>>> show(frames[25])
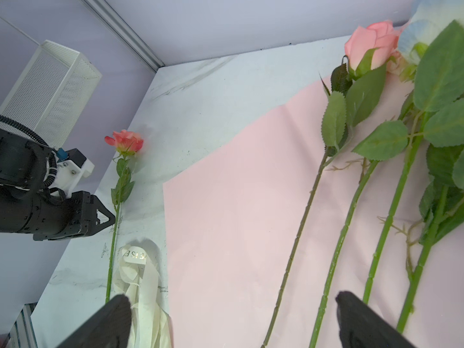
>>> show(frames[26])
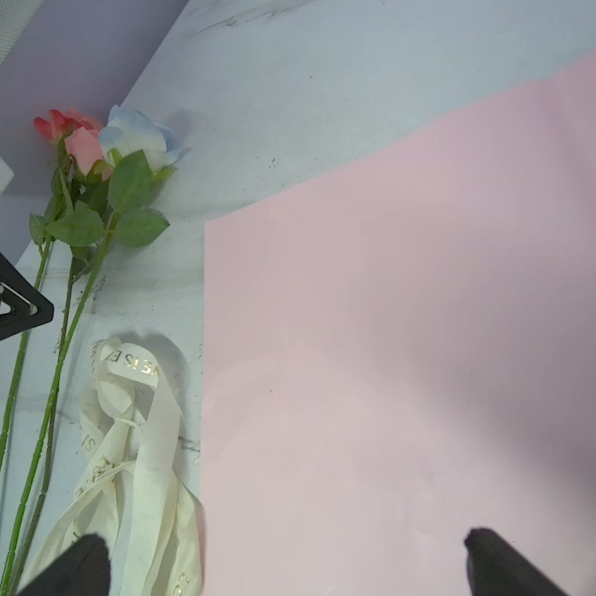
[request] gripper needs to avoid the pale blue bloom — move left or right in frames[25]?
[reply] left
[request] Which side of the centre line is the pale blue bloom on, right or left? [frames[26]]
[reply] left
